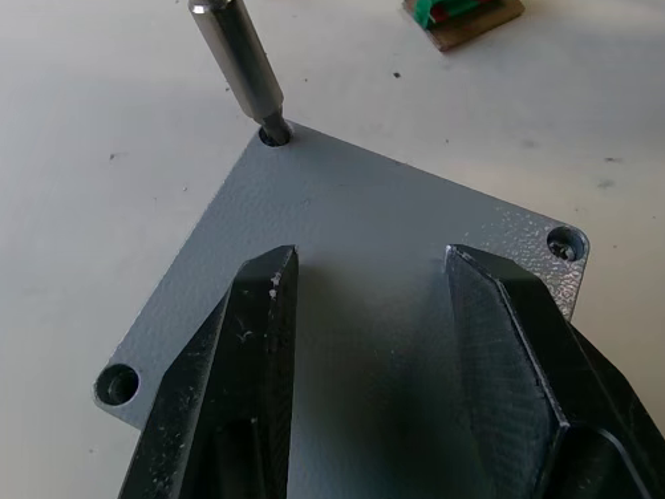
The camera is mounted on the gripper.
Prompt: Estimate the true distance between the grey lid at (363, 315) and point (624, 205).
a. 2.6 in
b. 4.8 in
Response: b. 4.8 in

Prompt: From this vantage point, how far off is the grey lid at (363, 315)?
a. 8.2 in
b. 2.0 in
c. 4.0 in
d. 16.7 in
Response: c. 4.0 in

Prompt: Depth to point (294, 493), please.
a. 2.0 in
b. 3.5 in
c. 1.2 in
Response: b. 3.5 in

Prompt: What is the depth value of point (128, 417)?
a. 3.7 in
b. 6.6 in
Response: a. 3.7 in

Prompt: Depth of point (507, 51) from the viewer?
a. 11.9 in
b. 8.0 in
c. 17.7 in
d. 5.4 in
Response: b. 8.0 in

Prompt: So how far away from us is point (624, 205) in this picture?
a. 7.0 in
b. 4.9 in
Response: a. 7.0 in

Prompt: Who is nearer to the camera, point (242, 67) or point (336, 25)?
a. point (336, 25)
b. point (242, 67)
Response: b. point (242, 67)

